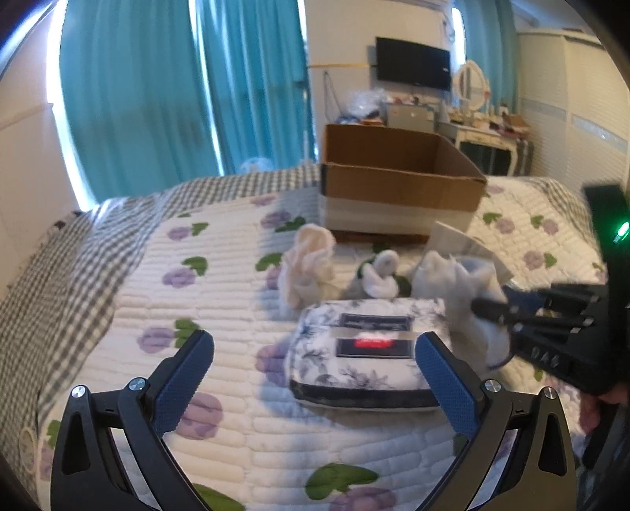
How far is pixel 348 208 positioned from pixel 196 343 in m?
0.234

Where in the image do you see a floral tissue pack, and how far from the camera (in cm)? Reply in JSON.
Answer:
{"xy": [366, 350], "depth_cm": 15.0}

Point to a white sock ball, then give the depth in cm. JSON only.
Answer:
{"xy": [382, 272], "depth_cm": 21.5}

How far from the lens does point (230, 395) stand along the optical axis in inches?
6.85

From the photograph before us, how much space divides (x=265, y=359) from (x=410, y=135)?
418mm

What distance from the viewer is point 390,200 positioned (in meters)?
0.266

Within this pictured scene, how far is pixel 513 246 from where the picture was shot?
11.83 inches

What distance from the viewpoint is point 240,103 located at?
1729 mm

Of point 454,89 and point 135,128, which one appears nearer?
point 135,128

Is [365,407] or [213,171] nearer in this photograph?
[365,407]

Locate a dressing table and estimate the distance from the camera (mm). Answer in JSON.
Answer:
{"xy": [484, 134], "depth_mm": 1429}

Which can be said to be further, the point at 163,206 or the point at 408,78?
the point at 408,78

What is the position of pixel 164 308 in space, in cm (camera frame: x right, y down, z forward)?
(-17.1, 5.0, 23.9)

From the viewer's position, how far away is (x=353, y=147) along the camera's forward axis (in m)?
0.394

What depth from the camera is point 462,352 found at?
18.5 cm

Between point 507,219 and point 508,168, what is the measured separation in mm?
2147

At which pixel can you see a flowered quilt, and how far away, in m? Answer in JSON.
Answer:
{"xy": [221, 283], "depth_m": 0.276}

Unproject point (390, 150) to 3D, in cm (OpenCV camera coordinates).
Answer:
(13.9, -20.7, 39.1)

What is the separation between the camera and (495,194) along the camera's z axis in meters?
0.387

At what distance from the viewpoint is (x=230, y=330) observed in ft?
0.744

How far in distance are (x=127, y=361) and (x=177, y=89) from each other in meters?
1.825

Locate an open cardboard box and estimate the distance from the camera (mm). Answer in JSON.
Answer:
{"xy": [398, 189], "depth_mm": 256}
